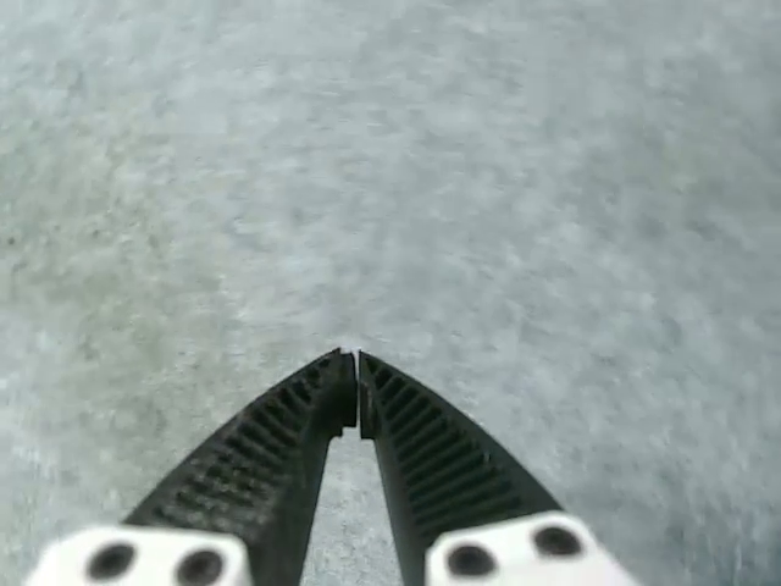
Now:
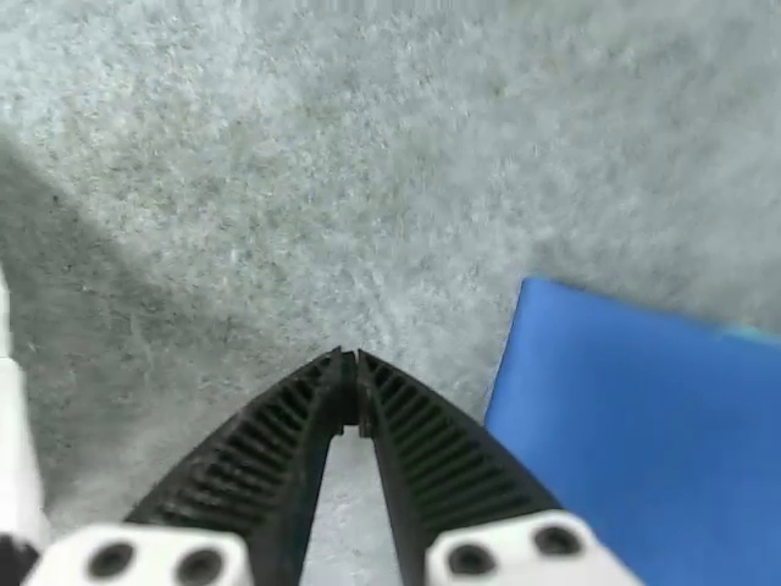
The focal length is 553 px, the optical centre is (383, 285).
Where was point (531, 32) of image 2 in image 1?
out of view
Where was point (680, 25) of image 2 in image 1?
out of view
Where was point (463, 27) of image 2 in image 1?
out of view
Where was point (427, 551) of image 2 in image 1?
on the gripper
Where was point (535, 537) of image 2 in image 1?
on the gripper
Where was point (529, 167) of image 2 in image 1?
out of view
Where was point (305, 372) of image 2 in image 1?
on the gripper
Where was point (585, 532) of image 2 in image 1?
on the gripper
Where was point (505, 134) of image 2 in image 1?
out of view
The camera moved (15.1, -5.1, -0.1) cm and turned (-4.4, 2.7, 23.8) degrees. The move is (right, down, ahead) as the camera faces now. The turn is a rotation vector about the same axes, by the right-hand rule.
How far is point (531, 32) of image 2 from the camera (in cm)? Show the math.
In image 1: out of view, so can't triangulate
Estimated depth ≈ 22.0 cm
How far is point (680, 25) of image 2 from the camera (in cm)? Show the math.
In image 1: out of view, so can't triangulate
Estimated depth ≈ 21.7 cm
